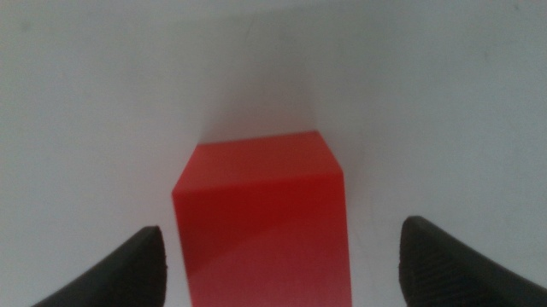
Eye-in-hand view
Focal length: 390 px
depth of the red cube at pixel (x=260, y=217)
approx. 11.3 centimetres
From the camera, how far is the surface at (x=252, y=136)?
approx. 16.3 centimetres
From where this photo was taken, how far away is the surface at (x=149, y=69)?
approx. 15.5 centimetres
